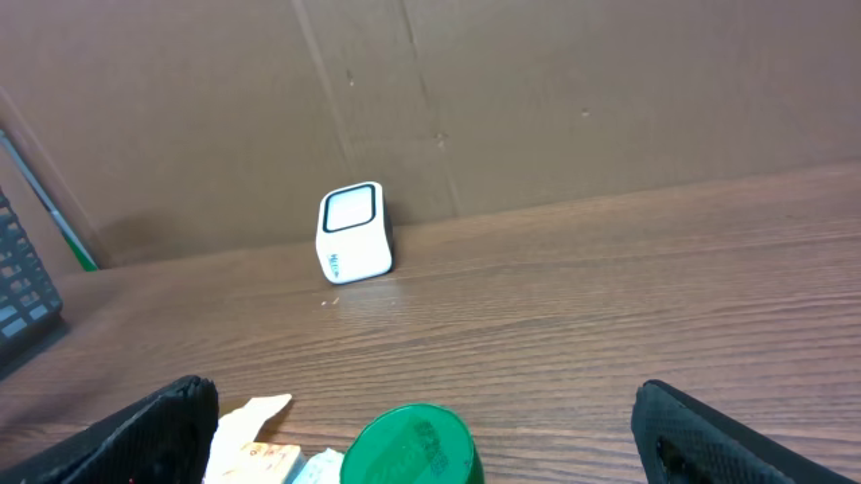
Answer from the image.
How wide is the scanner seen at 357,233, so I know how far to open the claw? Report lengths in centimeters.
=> 9.5 cm
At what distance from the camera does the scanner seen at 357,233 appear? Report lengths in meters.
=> 0.535 m
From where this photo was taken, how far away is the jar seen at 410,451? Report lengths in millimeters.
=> 209 mm
